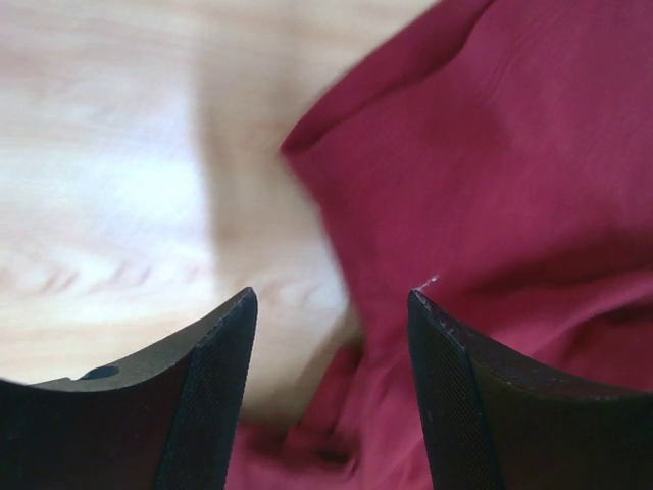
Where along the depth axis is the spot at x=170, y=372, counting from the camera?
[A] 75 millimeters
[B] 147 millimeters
[A] 75 millimeters
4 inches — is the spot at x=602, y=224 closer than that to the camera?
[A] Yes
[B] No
[B] No
